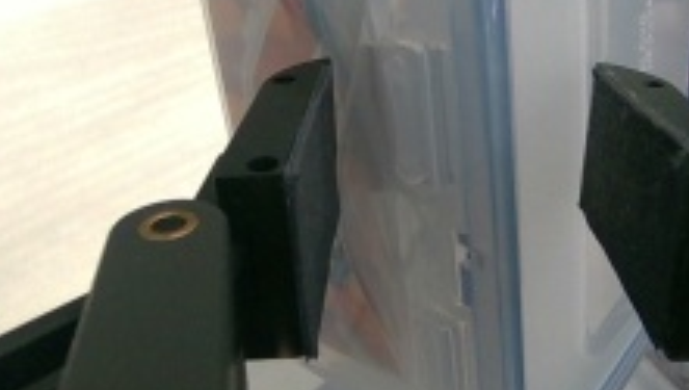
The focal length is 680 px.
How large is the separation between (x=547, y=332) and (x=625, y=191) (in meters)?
0.05

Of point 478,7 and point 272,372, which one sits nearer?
point 478,7

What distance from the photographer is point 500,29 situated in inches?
3.88

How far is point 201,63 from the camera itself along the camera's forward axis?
496 millimetres

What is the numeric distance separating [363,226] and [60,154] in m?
0.32

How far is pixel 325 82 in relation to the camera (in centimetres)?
11.7

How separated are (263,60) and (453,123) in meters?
0.07

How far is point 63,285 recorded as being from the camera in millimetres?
363

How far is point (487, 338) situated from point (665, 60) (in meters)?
0.10

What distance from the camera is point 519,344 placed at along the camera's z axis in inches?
5.09

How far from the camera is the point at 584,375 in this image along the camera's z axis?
16.4cm

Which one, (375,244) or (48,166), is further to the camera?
(48,166)

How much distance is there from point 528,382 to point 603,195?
1.96 inches

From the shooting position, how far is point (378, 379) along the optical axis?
16.7cm

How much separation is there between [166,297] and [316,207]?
34mm

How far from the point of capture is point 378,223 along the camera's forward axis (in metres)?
0.14

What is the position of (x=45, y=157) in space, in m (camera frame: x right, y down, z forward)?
(-0.172, -0.023, 0.412)

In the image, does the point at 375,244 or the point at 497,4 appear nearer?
the point at 497,4

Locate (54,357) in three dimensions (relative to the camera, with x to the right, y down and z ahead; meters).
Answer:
(-0.031, 0.018, 0.080)

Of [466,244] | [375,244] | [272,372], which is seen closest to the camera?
[466,244]

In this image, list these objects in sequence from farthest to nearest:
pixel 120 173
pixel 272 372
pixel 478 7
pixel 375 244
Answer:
pixel 120 173 → pixel 272 372 → pixel 375 244 → pixel 478 7

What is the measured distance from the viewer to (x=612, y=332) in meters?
0.17

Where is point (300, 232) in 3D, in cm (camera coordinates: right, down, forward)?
(-0.5, 0.5, 8.8)
